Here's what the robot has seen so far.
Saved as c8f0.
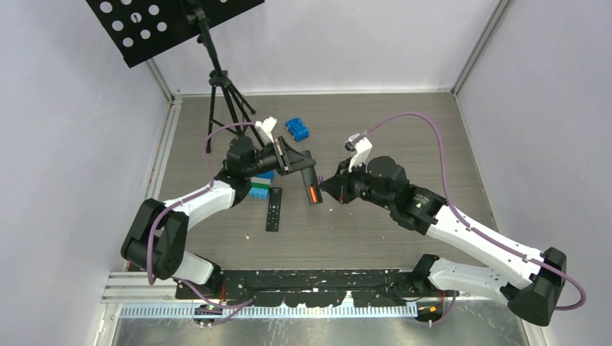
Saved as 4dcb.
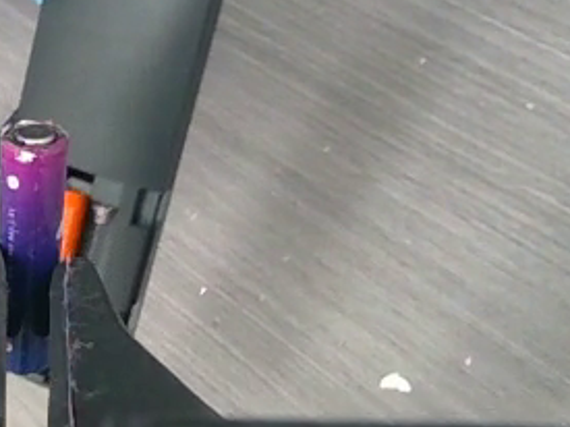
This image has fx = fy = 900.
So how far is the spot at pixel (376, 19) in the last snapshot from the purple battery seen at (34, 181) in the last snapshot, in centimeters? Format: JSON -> {"answer_cm": 29.4}
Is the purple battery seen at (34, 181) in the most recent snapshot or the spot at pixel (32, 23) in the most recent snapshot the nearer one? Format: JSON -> {"answer": "purple battery seen at (34, 181) in the most recent snapshot"}
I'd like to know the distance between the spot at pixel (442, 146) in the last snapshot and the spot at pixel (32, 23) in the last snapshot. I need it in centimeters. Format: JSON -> {"answer_cm": 20.2}
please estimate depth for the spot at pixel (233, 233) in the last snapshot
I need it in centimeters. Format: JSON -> {"answer_cm": 38.8}
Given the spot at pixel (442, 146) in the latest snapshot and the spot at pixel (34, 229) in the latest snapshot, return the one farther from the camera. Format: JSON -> {"answer": "spot at pixel (442, 146) in the latest snapshot"}
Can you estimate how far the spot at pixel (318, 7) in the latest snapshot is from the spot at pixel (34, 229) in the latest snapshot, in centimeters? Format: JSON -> {"answer_cm": 29.6}
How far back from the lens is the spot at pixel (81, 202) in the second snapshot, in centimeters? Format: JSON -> {"answer_cm": 19.7}
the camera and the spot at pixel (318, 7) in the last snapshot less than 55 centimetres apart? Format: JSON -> {"answer": true}
